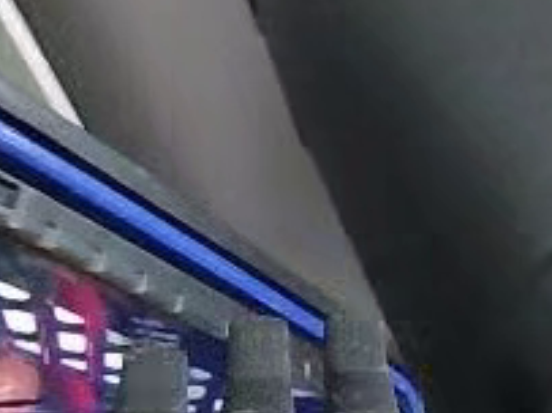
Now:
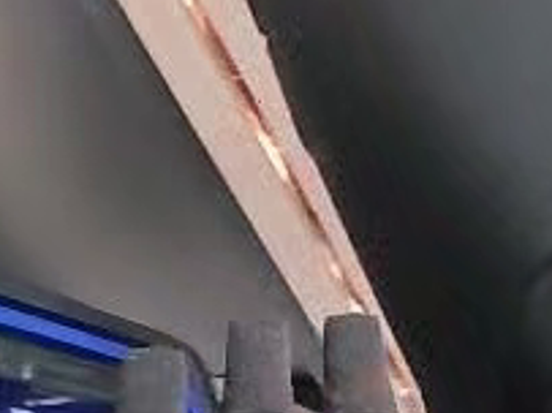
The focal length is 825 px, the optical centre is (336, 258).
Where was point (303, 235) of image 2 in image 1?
hidden
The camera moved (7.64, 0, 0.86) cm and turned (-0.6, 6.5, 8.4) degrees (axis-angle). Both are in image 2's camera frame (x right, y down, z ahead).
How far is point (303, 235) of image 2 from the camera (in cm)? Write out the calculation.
Match in image 1: hidden, so can't triangulate
Depth by eye ≈ 43.4 cm
